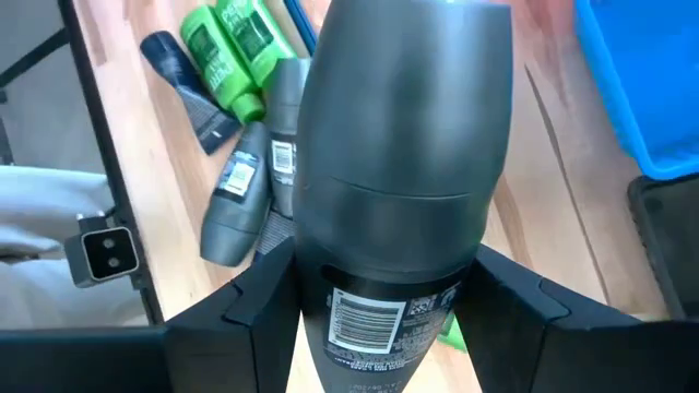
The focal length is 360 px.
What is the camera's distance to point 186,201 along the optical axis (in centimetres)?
32.7

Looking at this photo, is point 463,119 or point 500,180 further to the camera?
point 500,180

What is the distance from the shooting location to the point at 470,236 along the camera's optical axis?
0.073m

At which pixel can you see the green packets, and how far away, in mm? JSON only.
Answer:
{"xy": [235, 49], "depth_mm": 274}

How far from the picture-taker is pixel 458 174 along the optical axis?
64 mm

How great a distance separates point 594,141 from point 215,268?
1.007ft

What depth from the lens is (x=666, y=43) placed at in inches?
8.00

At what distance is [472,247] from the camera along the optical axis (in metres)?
0.076

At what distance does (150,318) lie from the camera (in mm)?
351

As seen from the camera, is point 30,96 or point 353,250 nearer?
point 353,250

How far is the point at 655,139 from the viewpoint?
0.208 metres

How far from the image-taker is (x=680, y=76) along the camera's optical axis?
202mm

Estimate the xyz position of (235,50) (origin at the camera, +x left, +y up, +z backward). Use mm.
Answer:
(87, 112, -274)

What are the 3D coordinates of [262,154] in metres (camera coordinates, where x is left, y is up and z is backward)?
(0.066, 0.032, -0.275)

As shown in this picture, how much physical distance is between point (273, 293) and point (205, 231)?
22.3cm

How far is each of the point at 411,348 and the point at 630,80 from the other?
0.223 m

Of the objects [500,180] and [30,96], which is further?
[30,96]

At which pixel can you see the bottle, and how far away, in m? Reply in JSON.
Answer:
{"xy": [404, 176], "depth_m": 0.064}

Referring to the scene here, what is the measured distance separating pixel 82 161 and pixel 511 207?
1849 mm

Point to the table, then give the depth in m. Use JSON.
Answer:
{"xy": [143, 164], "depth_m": 0.342}
